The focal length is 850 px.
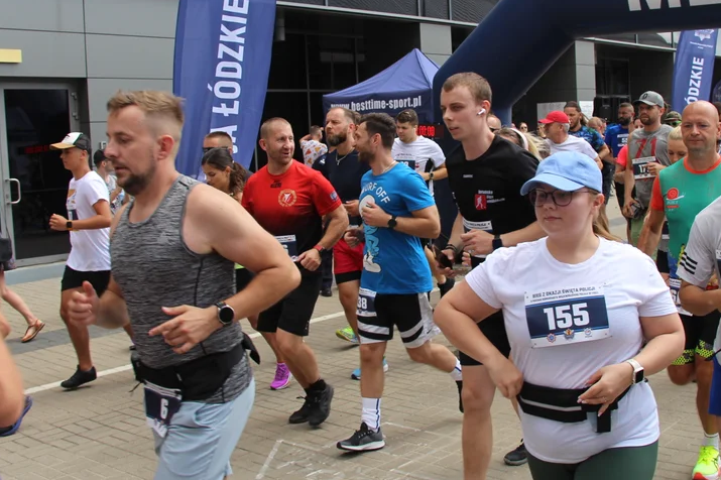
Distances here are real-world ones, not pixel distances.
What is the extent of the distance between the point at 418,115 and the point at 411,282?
25.7 feet

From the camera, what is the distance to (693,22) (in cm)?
603

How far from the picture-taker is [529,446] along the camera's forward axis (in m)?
2.79

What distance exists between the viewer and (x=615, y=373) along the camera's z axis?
95.6 inches

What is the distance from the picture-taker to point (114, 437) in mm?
5773

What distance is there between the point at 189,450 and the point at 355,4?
14.3m

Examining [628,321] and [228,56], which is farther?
[228,56]

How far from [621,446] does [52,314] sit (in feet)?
28.4

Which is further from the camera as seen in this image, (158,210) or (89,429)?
(89,429)

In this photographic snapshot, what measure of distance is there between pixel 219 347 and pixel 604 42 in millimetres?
22648

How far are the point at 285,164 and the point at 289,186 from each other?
15 cm

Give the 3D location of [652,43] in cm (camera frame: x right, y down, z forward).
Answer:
(895, -600, 2522)

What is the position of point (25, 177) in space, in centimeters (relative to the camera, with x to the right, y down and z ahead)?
(-481, -90, 1252)

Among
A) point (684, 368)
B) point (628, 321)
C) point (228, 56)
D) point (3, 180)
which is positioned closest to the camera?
point (628, 321)

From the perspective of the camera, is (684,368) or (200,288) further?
(684,368)

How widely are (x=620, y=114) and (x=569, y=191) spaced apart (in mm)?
12635

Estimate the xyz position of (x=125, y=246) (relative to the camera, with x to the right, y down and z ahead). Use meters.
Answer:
(-0.81, 0.02, 3.01)

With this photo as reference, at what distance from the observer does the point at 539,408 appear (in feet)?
8.82

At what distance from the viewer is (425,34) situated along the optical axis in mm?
17663

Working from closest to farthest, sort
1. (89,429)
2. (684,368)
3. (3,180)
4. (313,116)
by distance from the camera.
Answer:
(684,368)
(89,429)
(3,180)
(313,116)

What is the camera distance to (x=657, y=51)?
26.3m

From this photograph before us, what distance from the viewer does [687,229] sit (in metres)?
4.58

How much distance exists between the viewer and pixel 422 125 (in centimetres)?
1243
